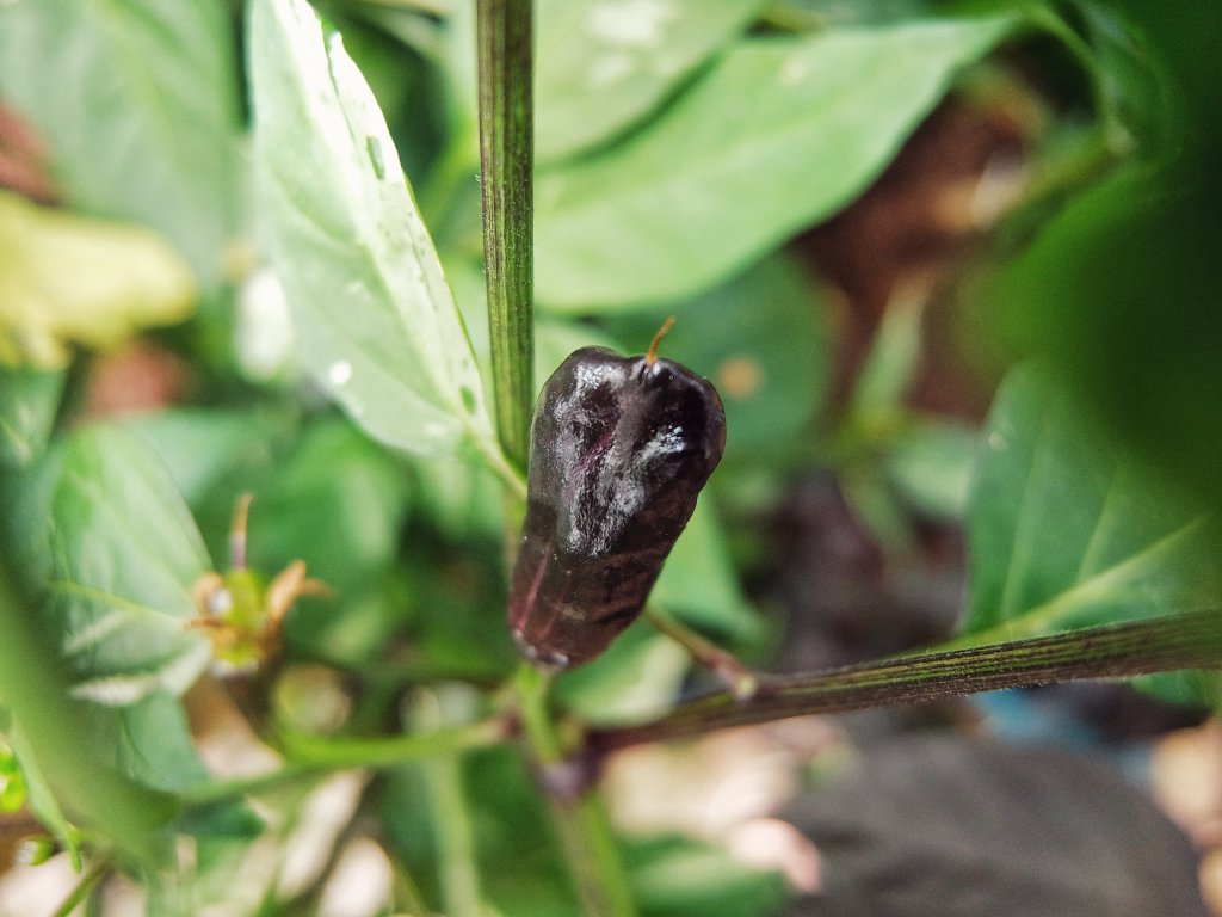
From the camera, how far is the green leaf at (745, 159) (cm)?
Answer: 11.0 centimetres
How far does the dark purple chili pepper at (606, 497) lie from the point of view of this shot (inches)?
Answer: 2.7 inches
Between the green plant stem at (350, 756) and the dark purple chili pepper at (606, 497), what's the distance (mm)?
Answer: 48 millimetres
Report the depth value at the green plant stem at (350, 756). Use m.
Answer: 0.103 metres
